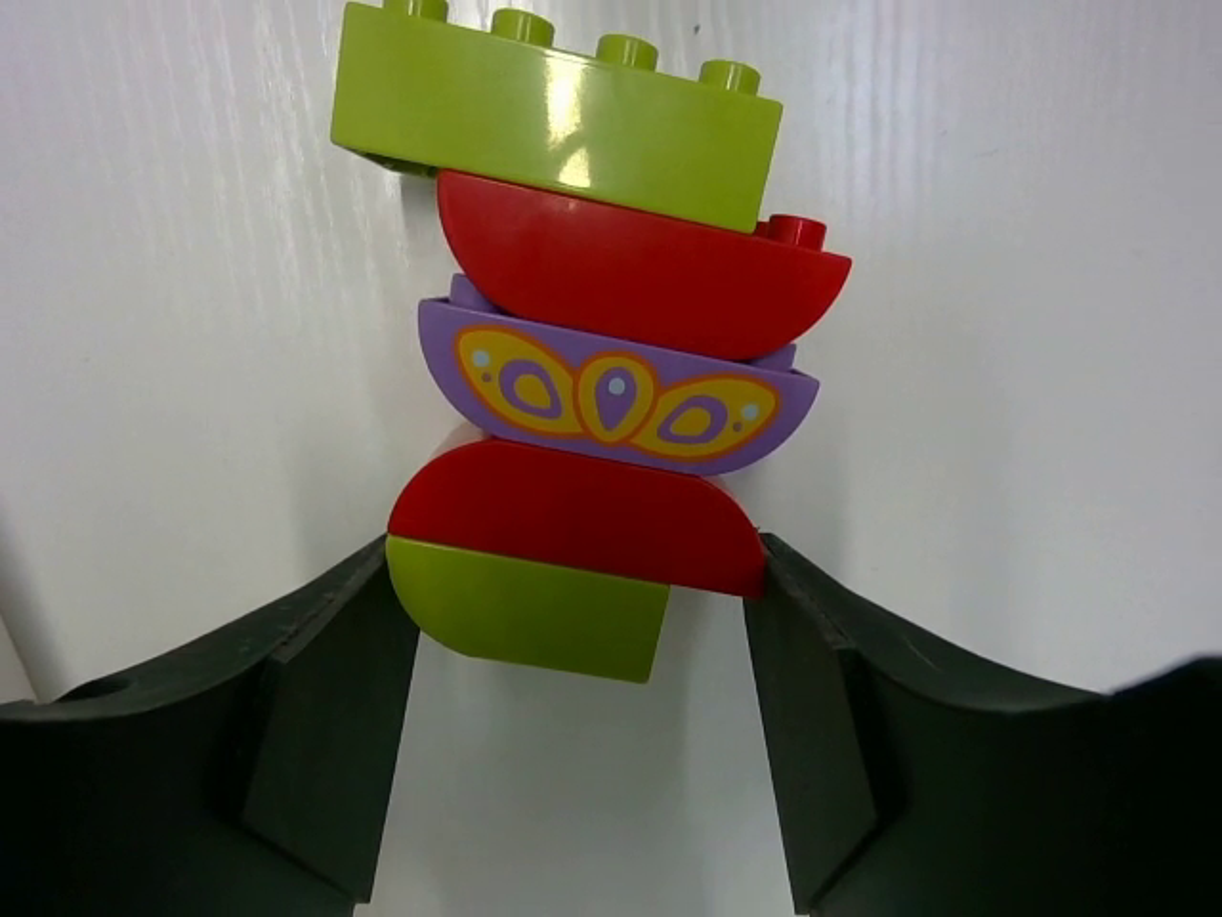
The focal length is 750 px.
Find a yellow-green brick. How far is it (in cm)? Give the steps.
Location: (434, 94)
Edges: (339, 68), (773, 146)
Size in pixels = sqrt((773 - 339)**2 + (146 - 68)**2) = 441 px
True size ~ 6.3 cm
Distance = focal length * true size / size in pixels = 750 * 6.3 / 441 = 10.7 cm
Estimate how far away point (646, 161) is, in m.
0.108
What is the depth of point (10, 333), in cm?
14.4
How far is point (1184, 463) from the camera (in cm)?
17.0
